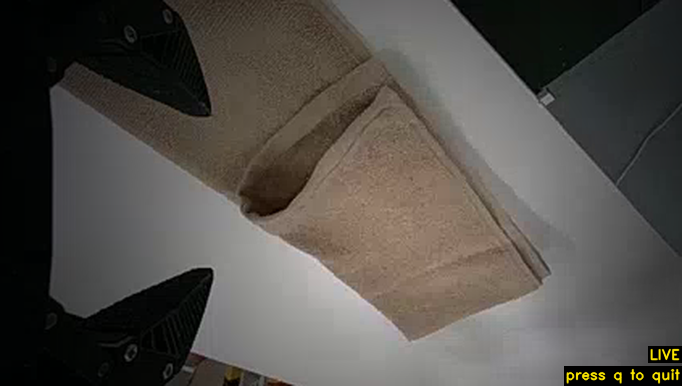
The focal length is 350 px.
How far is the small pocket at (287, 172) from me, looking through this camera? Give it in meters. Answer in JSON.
{"value_m": 0.290}
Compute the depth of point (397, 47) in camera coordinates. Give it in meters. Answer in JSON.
{"value_m": 0.228}
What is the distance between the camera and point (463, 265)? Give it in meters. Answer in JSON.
{"value_m": 0.355}
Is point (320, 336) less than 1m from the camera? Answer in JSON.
{"value": true}
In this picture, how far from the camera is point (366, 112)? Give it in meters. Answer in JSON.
{"value_m": 0.242}
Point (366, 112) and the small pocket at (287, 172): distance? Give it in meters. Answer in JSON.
{"value_m": 0.087}
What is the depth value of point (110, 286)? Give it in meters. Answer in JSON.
{"value_m": 0.446}
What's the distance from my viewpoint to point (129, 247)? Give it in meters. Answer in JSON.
{"value_m": 0.389}
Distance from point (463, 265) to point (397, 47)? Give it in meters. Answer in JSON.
{"value_m": 0.229}
